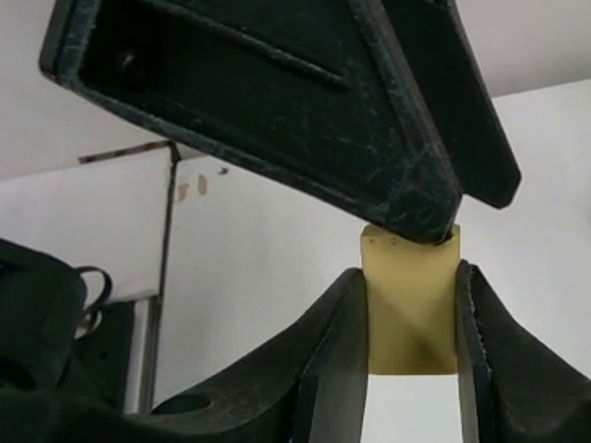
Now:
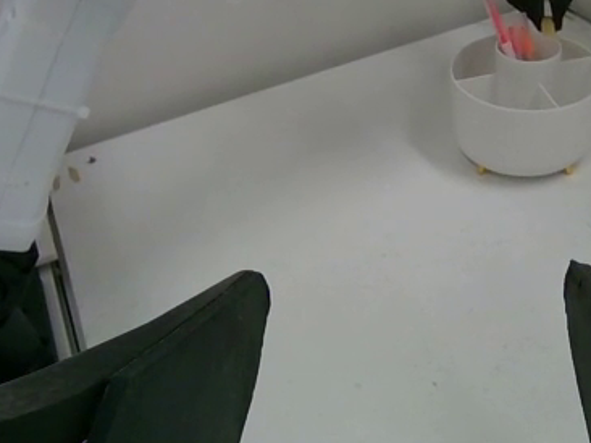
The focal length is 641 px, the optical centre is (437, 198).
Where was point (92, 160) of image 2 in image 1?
[224, 172]
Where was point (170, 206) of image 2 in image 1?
[287, 247]
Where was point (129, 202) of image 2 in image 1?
[247, 232]
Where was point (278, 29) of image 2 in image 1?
hidden
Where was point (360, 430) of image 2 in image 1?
out of view
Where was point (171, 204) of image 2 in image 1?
[289, 245]
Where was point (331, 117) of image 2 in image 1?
hidden
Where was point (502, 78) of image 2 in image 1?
out of view
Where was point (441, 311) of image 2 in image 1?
out of view
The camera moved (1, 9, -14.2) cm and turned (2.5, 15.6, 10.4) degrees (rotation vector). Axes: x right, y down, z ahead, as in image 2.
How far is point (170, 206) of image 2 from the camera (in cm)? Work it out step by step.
Same point in image 1: (287, 247)
Lens distortion: small
Corrected for the turn = (287, 247) rotated by (-2.5, -15.6, -10.4) degrees = (101, 329)
Parallax in y = 329 − 206 = 123 px
Pixels from centre = 329 − 198 = 131 px
Depth = (focal length × move down − pixels from centre × move ahead) / parallax = (641 × 9 − 131 × (-14.2)) / 123 = (5769 − (-1860.2)) / 123 = 7629.2 / 123 = 62.0 cm
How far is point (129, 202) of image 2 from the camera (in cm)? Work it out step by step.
Same point in image 1: (247, 232)
Lens distortion: small
Corrected for the turn = (247, 232) rotated by (-2.5, -15.6, -10.4) degrees = (48, 322)
Parallax in y = 322 − 202 = 120 px
Pixels from centre = 322 − 198 = 124 px
Depth = (focal length × move down − pixels from centre × move ahead) / parallax = (641 × 9 − 124 × (-14.2)) / 120 = (5769 − (-1760.8)) / 120 = 7529.8 / 120 = 62.7 cm
